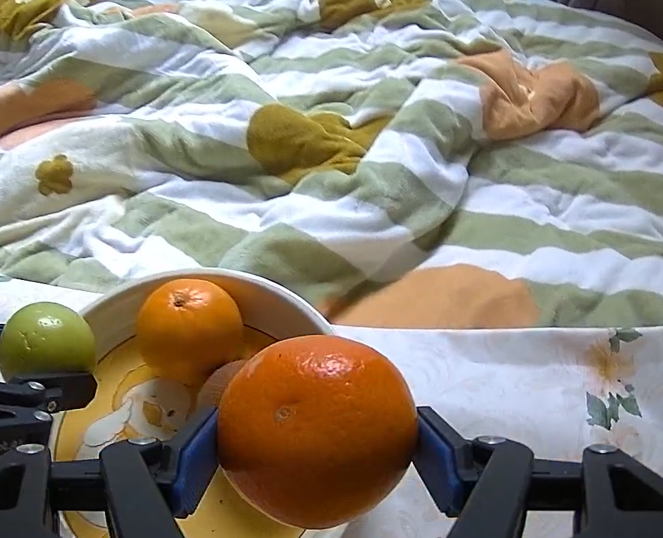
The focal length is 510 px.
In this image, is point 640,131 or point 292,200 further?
point 640,131

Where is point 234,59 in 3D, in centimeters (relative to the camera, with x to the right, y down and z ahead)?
(-15.0, -33.4, 75.5)

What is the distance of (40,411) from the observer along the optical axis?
0.164 meters

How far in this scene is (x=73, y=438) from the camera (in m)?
0.253

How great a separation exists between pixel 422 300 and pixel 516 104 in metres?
0.371

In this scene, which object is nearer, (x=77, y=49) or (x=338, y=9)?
(x=77, y=49)

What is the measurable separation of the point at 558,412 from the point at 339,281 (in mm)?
274

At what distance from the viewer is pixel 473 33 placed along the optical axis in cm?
77.2

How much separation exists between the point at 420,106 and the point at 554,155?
0.198m

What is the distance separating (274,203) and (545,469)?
0.538m

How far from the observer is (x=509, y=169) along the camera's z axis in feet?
2.079

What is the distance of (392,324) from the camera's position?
449 mm

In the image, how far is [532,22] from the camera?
855 millimetres

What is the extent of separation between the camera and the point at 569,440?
0.240 m

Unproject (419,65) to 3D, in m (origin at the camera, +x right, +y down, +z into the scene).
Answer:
(0.137, -0.315, 0.741)

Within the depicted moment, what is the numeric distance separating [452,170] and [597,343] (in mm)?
359

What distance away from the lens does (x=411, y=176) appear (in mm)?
541

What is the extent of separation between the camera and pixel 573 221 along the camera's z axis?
0.569 m

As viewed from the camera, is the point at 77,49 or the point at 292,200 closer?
the point at 292,200

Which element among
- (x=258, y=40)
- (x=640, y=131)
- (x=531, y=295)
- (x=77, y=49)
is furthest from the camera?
(x=258, y=40)

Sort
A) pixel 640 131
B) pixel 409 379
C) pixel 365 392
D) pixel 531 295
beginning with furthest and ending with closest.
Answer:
pixel 640 131, pixel 531 295, pixel 409 379, pixel 365 392

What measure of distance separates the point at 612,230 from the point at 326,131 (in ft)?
1.205

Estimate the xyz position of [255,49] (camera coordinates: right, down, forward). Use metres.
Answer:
(-0.131, -0.388, 0.840)
